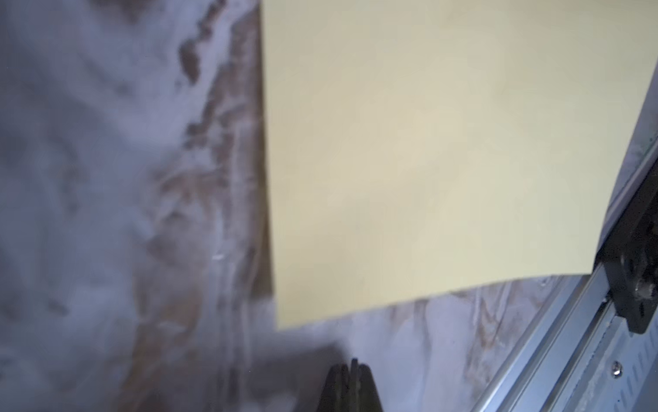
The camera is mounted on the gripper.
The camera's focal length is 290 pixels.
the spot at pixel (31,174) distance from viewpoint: 7 cm
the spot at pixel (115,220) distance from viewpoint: 7 cm
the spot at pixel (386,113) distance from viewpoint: 10 cm
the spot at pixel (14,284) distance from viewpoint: 7 cm
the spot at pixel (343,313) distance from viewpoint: 10 cm
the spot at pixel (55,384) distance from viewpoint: 7 cm
